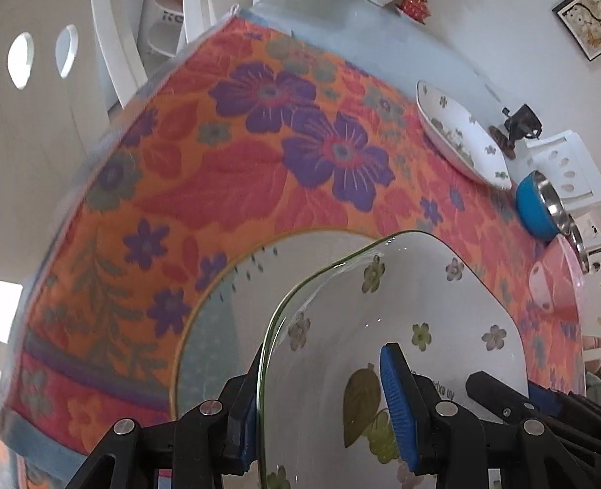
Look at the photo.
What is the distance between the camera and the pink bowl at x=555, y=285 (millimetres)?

268mm

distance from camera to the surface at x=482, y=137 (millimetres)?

395mm

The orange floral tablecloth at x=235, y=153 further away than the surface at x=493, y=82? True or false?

False

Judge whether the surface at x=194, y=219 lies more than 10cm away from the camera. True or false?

True

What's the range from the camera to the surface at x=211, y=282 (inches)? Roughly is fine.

7in

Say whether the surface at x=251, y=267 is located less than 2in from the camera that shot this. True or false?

False

